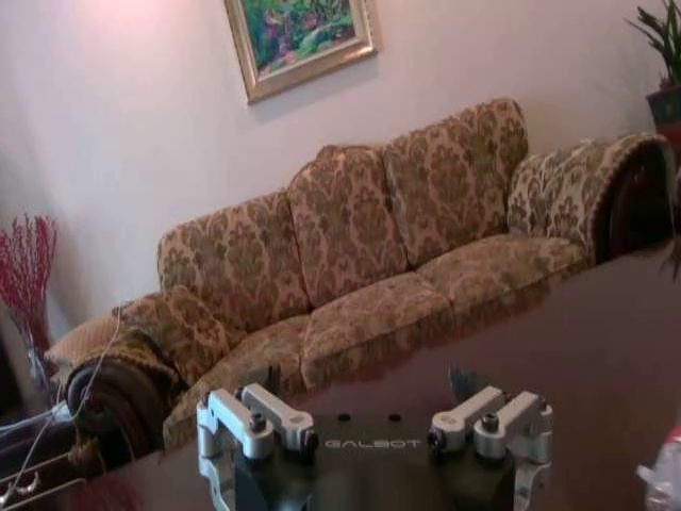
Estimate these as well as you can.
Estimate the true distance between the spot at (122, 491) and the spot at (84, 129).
1.87 m
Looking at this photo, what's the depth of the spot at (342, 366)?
1.17 m
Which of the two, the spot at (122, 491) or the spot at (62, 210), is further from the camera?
the spot at (62, 210)
